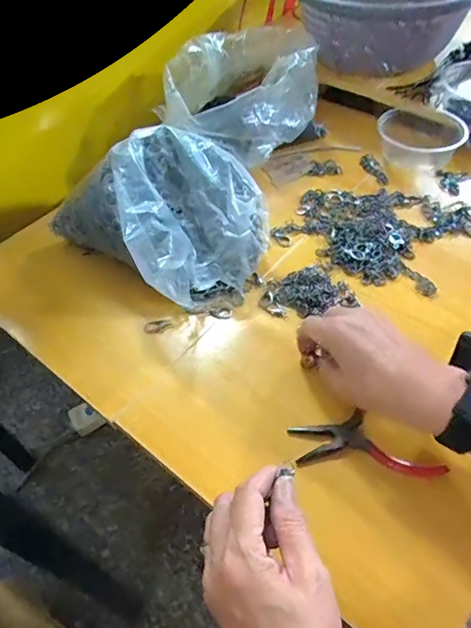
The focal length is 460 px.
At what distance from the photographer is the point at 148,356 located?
450mm

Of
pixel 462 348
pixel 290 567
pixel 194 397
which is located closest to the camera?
pixel 290 567

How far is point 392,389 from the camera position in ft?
1.093

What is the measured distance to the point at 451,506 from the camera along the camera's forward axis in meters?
0.350

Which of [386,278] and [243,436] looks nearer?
[243,436]

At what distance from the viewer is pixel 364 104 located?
0.729m

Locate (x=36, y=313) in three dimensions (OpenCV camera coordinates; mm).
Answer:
(-208, -1, 485)

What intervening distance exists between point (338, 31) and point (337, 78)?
2.61 inches

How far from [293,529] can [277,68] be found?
0.576 meters

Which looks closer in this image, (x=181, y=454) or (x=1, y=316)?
(x=181, y=454)

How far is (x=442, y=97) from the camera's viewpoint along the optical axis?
67.4 cm

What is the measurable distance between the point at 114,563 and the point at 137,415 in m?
0.513

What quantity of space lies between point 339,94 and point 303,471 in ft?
2.044

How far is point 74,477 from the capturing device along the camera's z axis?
0.897 meters

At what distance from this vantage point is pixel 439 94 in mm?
681

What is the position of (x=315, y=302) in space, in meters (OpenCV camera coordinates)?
(0.081, -0.012, 0.472)

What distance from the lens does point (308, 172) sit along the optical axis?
0.634m

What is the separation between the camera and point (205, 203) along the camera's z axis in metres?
0.471

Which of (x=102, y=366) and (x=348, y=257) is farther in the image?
(x=348, y=257)

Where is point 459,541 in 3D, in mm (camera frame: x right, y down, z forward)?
(163, 165, 336)

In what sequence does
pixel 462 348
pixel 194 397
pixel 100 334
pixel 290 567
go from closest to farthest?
1. pixel 290 567
2. pixel 462 348
3. pixel 194 397
4. pixel 100 334

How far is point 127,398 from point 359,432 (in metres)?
0.205

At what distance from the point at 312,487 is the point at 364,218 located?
0.330 m
